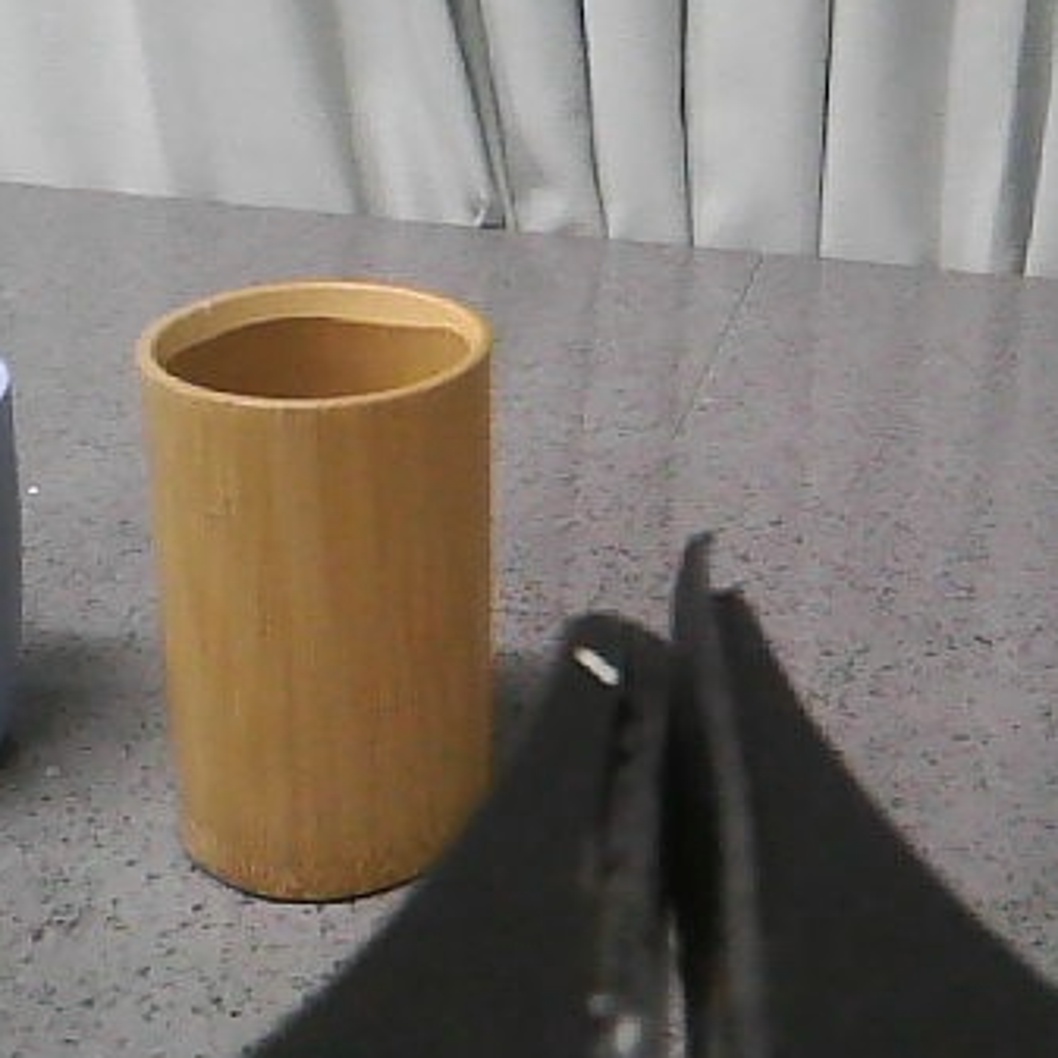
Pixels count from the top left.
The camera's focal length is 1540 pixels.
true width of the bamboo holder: 76 mm.
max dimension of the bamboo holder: 151 mm.
